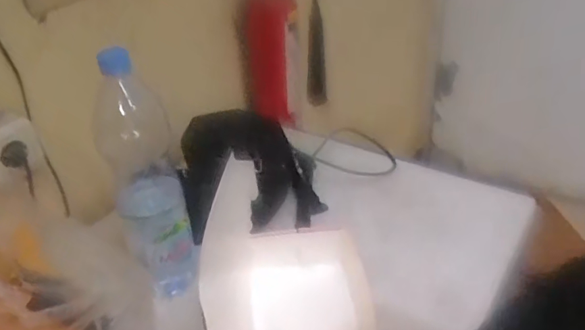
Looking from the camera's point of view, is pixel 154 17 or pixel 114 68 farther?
pixel 154 17

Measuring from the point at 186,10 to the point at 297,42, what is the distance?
0.217 meters

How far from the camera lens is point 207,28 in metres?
0.968

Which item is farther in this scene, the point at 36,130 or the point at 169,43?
the point at 169,43

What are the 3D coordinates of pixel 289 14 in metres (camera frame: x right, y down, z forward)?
(-0.005, -0.269, 0.893)

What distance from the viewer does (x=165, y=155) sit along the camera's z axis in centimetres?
59.8

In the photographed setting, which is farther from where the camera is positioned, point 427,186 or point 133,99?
point 427,186

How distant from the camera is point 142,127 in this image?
0.572 metres

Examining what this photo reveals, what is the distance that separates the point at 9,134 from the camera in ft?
2.168

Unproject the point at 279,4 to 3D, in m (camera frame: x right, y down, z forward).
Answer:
(-0.023, -0.283, 0.880)

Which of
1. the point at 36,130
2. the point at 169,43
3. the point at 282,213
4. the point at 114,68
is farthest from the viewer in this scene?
the point at 169,43

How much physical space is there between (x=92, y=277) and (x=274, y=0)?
0.560 m

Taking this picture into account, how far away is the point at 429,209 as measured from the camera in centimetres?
83.0

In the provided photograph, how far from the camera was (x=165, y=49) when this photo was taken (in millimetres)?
1013

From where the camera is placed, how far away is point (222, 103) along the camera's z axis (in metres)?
1.091

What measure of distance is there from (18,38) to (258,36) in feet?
1.396

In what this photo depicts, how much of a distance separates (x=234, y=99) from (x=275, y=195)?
0.371 m

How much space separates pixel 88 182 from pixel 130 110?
27.1 centimetres

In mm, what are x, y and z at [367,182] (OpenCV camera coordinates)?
(124, 29, 820)

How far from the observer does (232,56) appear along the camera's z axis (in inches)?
39.59

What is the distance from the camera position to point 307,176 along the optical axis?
0.797 m

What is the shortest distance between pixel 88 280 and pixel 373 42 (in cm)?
56.8

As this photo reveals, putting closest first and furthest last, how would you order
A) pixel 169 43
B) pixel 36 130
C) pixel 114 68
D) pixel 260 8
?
pixel 114 68 < pixel 36 130 < pixel 260 8 < pixel 169 43
